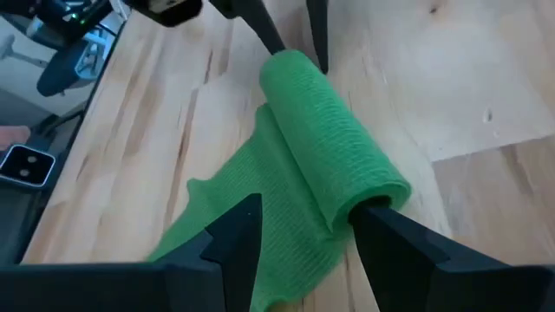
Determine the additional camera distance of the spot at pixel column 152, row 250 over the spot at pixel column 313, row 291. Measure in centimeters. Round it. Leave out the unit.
7
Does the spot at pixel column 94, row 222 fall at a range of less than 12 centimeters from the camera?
nope
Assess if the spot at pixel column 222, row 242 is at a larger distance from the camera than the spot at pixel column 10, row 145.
nope
